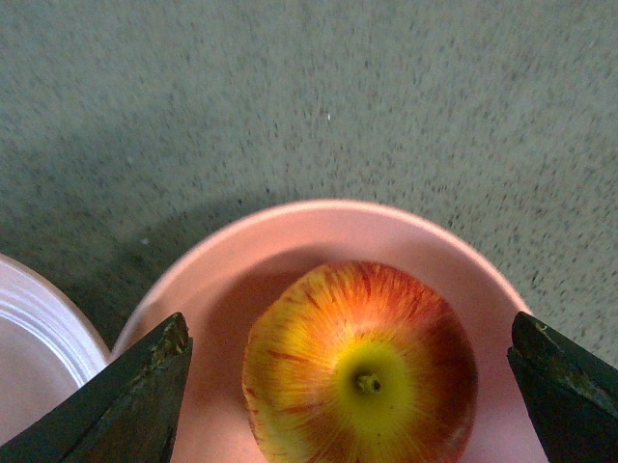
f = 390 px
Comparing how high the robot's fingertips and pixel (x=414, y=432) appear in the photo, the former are higher.
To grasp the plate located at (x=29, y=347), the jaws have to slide left.
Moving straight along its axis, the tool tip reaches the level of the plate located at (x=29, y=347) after 25 mm.
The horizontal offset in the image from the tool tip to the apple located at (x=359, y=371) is 4 mm right.
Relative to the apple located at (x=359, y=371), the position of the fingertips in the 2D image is higher.
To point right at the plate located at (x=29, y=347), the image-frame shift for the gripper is down.
